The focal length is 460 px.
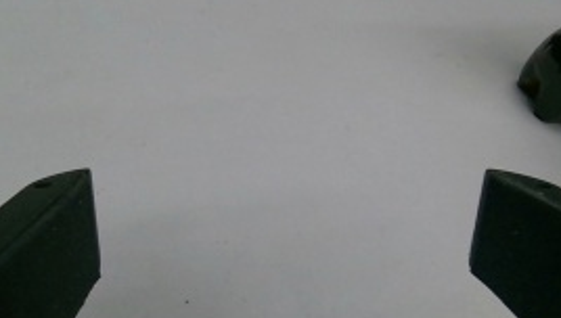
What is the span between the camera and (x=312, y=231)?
0.18 metres

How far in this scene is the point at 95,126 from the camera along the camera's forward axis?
0.18 m

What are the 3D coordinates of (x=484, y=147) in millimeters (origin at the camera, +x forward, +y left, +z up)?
(246, -107, 6)

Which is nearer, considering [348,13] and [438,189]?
[438,189]

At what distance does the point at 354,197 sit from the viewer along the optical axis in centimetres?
19.8

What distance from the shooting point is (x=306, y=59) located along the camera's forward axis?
0.25 metres

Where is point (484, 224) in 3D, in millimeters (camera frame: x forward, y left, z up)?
(100, -44, -14)

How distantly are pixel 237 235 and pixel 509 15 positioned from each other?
0.29 m

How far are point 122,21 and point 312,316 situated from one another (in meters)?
0.17

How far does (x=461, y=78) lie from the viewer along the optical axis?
28.0cm

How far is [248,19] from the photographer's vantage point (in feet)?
0.85

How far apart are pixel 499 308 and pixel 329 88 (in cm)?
12.8

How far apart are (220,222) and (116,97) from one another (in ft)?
0.24

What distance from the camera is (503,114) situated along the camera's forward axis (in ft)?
0.89

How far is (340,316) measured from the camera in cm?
16.2

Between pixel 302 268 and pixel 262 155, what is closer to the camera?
pixel 302 268

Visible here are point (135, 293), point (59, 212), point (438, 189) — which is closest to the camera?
point (59, 212)

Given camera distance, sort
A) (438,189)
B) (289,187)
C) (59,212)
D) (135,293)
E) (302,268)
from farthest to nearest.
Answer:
(438,189)
(289,187)
(302,268)
(135,293)
(59,212)

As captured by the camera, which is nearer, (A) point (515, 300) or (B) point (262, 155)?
(A) point (515, 300)

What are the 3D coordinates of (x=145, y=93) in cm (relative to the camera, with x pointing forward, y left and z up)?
(20.2, 6.0, 2.9)

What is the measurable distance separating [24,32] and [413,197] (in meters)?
0.19

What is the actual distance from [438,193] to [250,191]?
9.0 centimetres

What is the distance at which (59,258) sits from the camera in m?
0.08
